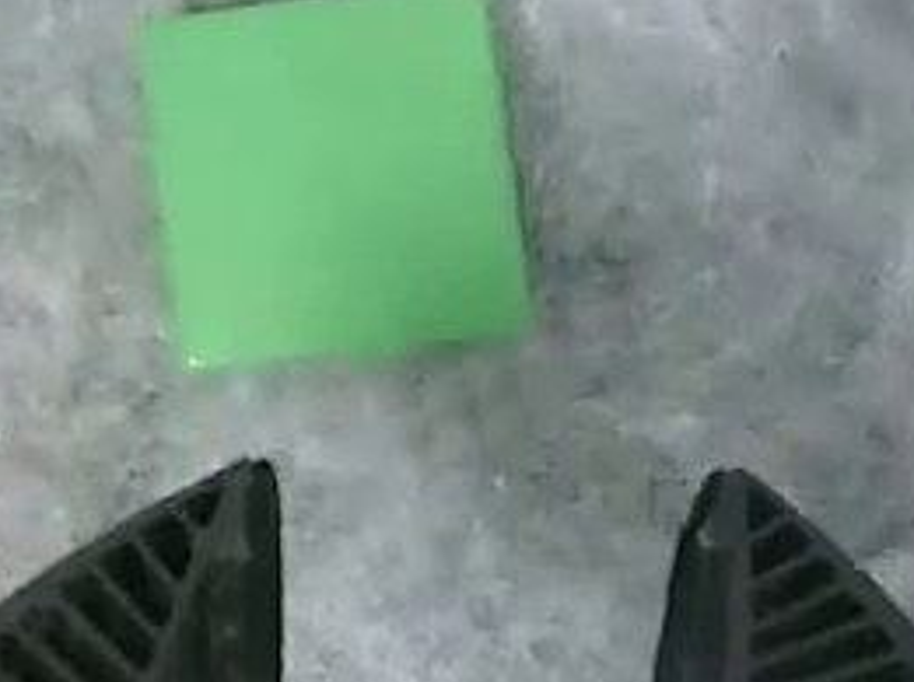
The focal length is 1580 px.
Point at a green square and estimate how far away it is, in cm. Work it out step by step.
Location: (337, 208)
Endpoints: (160, 202), (510, 154)
Size in the image = √((510 − 160)² + (202 − 154)²) = 353 px
Physical size ≈ 3.5 cm
Depth = focal length × physical size ÷ size in the image = 1580 × 3.5 ÷ 353 = 15.7 cm
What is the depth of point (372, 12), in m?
0.16
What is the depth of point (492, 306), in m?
0.16
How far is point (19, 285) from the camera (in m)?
0.17
